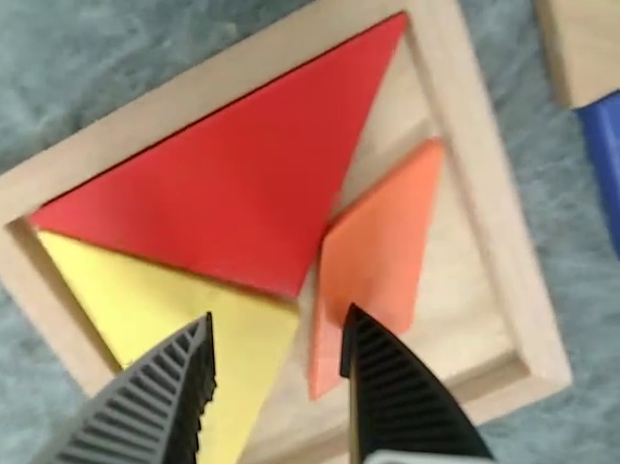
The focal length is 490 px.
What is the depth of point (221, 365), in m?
0.134
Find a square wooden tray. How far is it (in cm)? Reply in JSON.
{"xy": [494, 151], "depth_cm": 11.6}
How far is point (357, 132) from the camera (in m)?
0.113
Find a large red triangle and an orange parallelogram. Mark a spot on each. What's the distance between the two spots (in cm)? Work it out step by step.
Large red triangle: at (239, 185), depth ≈ 11.6 cm
Orange parallelogram: at (381, 255), depth ≈ 12.5 cm
Offset across the image ≈ 3.9 cm
Depth offset = 12.5 - 11.6 = 0.9 cm
Straight-line distance = sqrt(offset across the image^2 + depth offset^2) = sqrt(3.9^2 + 0.9^2) = 4.0 cm
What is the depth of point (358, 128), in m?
0.113
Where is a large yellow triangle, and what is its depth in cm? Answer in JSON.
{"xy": [243, 353], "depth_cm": 13.3}
